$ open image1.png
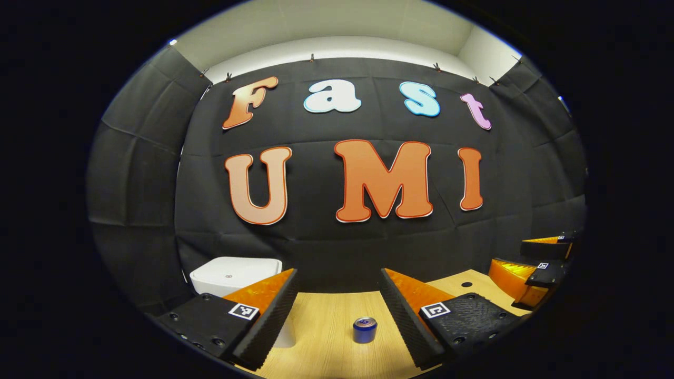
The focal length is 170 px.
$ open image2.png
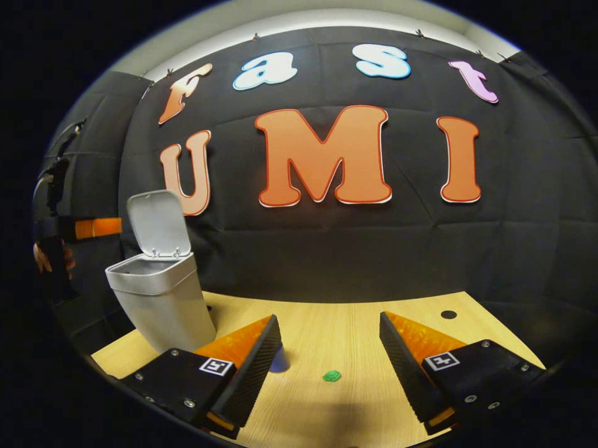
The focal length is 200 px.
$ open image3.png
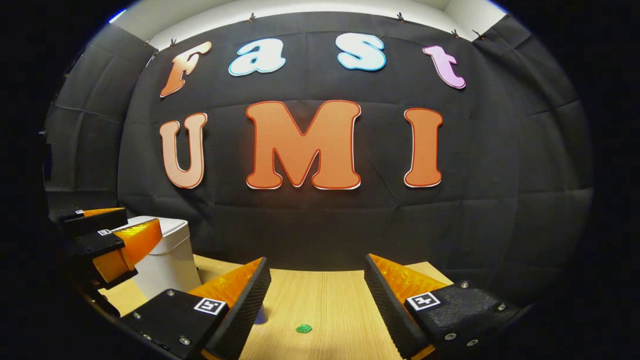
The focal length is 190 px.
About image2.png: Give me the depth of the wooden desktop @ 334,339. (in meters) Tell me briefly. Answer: The wooden desktop @ 334,339 has a depth from the camera of 0.470 m.
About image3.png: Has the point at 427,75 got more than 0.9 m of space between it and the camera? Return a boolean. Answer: false
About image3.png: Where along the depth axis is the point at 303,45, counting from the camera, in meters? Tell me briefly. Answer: Looking through the camera, the point at 303,45 is about 0.569 m away.
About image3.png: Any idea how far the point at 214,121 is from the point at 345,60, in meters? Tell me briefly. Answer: Between the point at 214,121 and the point at 345,60, the distance is 0.564 m.
